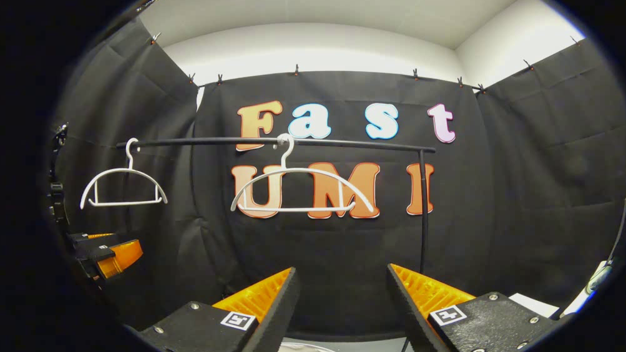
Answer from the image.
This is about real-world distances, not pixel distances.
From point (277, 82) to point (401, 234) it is 130.3 cm.
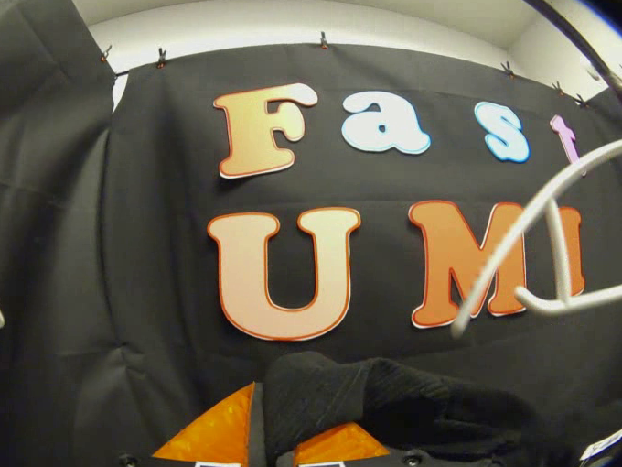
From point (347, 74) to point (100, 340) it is 103.6 cm.
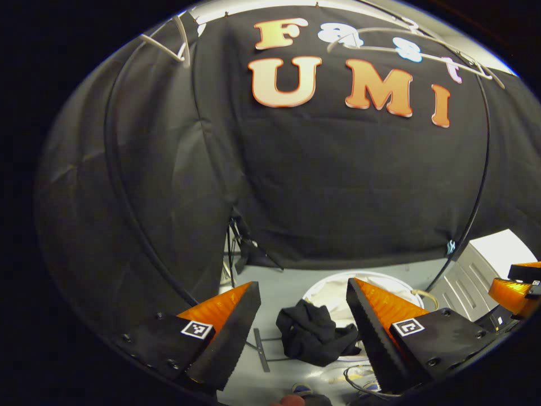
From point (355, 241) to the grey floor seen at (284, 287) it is 54.6 cm.
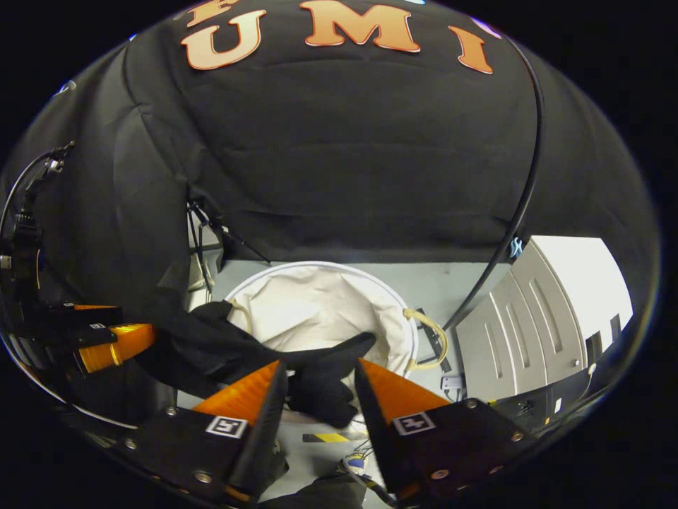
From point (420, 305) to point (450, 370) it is 38.7 cm.
